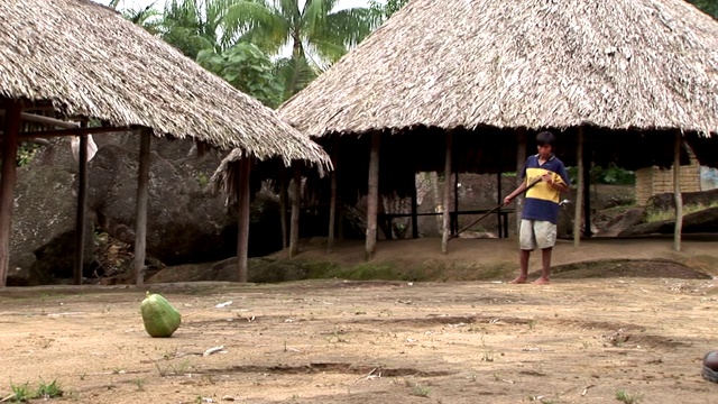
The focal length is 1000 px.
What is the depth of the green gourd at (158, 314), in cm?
480.9
